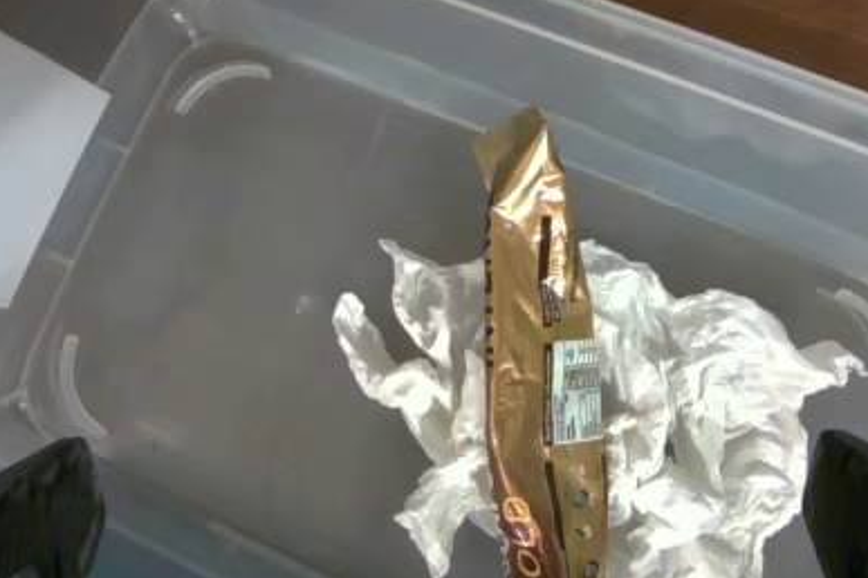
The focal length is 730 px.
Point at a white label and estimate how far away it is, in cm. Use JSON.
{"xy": [575, 352], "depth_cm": 21.7}
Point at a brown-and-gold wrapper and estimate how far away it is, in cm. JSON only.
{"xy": [543, 386], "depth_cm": 21.0}
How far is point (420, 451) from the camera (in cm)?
24.9
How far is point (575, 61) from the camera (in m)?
0.196
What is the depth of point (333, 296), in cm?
26.2
